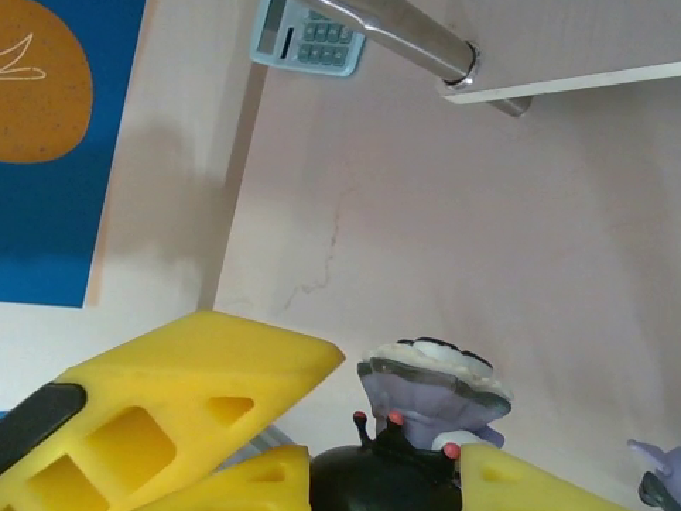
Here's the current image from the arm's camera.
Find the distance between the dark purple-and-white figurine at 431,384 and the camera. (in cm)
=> I'd say 8.8 centimeters.
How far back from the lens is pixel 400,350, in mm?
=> Estimated at 93 millimeters.
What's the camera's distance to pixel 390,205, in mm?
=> Estimated at 469 millimeters.
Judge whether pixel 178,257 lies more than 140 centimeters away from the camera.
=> No.
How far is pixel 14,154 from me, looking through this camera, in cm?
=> 58.6 centimeters, roughly.
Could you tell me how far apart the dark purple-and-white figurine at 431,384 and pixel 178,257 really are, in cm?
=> ~66.1 centimeters
